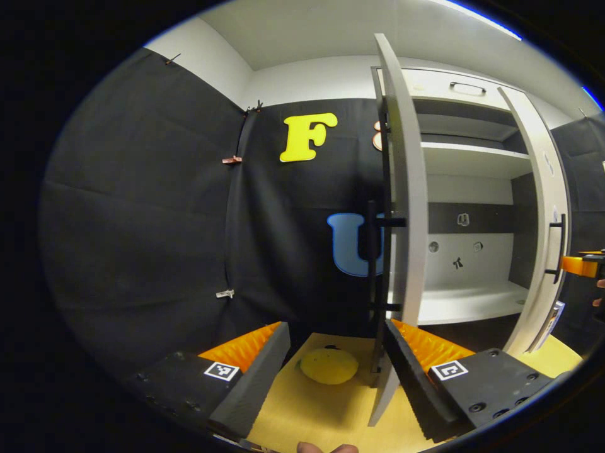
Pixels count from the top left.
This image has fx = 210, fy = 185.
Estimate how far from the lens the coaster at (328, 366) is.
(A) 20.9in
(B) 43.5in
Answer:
A
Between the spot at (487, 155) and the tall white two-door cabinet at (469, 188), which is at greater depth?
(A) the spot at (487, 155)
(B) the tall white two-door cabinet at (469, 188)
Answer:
B
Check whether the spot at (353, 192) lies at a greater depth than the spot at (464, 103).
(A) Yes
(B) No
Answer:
A
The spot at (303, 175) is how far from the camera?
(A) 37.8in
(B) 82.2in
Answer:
A
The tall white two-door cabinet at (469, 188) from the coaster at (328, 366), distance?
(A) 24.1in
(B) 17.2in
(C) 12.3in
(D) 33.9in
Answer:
D
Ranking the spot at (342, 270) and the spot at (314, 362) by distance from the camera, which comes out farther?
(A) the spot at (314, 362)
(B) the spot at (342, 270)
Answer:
B
